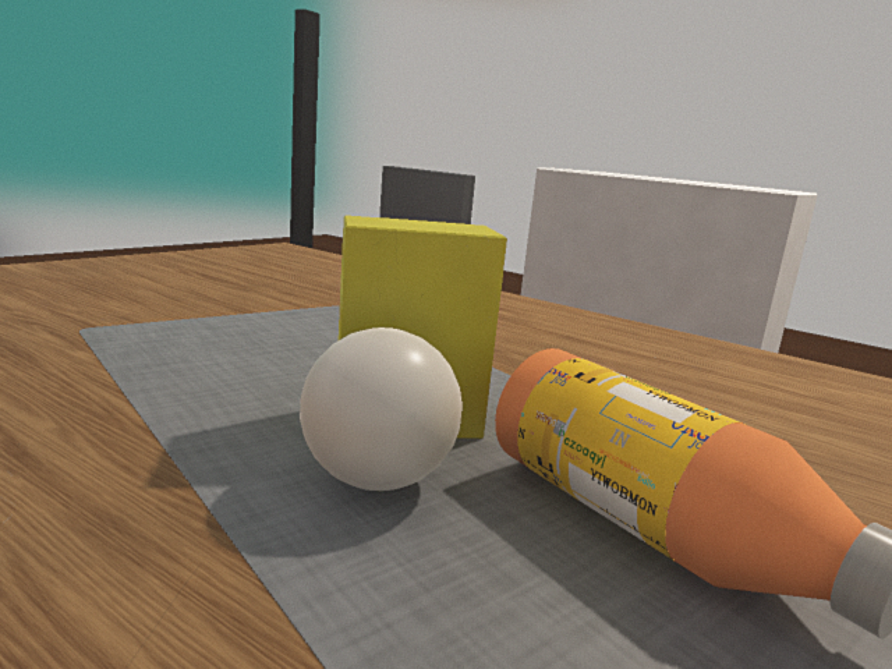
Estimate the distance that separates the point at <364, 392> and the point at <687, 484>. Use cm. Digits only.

11.6

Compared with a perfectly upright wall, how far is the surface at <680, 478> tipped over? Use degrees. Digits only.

28

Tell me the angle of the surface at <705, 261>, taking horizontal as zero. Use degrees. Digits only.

90

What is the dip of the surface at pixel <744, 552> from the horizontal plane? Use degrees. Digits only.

87

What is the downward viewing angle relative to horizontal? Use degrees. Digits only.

16

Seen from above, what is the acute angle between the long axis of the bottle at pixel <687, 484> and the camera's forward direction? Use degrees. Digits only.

38

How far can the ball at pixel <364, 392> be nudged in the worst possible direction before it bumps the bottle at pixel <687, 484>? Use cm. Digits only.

1.9

